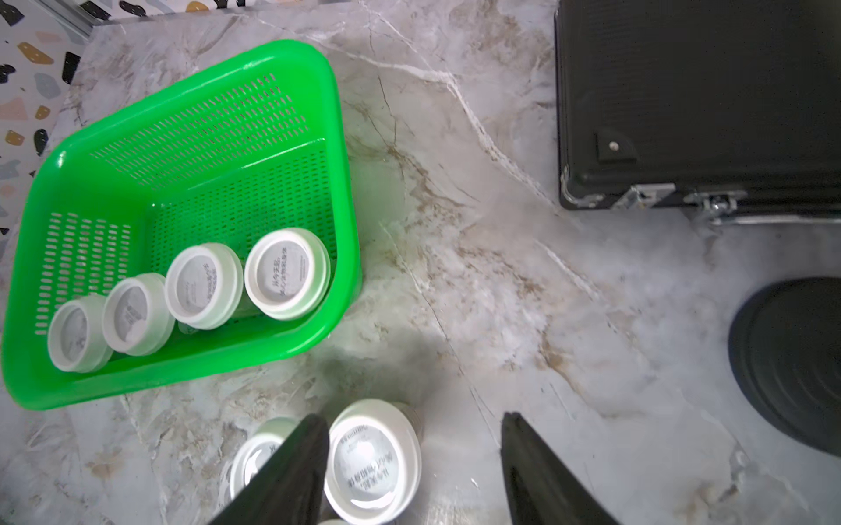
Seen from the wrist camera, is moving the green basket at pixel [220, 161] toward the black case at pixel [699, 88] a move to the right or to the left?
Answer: Right.
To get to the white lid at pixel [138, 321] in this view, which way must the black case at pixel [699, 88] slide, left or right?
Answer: Left.
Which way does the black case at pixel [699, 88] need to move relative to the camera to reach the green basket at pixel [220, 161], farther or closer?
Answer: Farther.
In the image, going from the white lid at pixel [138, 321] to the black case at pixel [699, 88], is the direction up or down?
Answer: Up.
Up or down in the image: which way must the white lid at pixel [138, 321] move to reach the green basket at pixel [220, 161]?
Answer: Up.
